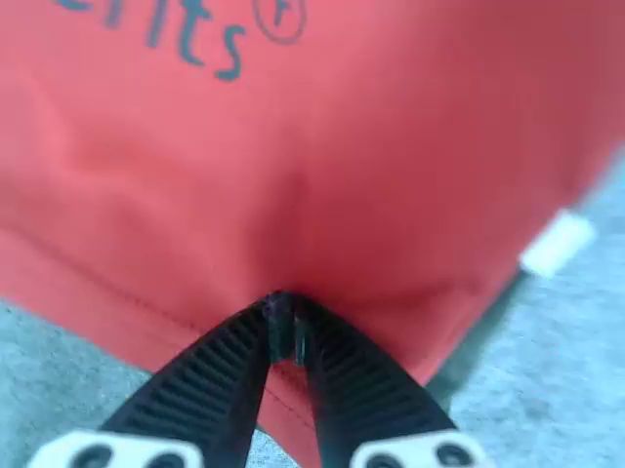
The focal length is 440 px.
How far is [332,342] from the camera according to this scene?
11.0cm

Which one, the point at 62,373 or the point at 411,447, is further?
the point at 62,373

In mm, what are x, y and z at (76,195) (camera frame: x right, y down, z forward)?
(-91, -14, 164)

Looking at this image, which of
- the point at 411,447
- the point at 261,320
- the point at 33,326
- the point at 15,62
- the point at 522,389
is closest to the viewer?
the point at 411,447

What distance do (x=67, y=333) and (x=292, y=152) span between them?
134 mm

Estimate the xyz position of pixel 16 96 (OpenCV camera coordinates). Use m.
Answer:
(-0.107, -0.049, 0.154)

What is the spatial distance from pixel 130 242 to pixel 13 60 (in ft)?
0.241

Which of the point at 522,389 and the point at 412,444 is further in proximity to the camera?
the point at 522,389

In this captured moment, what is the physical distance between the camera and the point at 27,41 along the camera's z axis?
0.489 feet

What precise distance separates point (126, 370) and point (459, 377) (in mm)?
158

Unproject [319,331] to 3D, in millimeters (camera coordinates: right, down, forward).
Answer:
(-1, 25, 115)

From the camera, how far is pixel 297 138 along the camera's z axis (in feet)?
0.497

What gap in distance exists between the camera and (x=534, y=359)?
0.212m

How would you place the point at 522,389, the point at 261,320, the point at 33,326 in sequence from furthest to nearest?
1. the point at 522,389
2. the point at 33,326
3. the point at 261,320

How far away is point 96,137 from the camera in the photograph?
0.517ft

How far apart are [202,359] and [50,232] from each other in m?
0.107

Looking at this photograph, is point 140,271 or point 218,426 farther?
point 140,271

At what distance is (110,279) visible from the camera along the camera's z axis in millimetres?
175

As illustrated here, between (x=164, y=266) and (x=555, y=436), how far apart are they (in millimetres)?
213

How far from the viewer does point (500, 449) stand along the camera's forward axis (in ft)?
0.760

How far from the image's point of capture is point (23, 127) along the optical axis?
15.7cm

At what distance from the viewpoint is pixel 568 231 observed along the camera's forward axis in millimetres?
189

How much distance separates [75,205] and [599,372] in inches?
9.70
